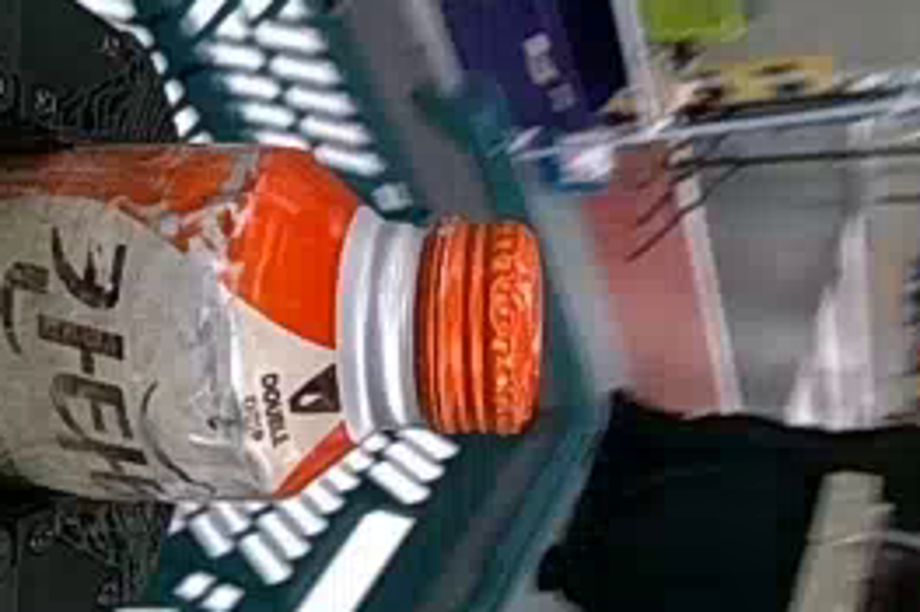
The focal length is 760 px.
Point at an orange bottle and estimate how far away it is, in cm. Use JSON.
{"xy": [141, 316], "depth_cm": 12.2}
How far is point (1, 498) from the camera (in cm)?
14.5
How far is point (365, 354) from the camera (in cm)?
13.4
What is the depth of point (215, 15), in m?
0.30
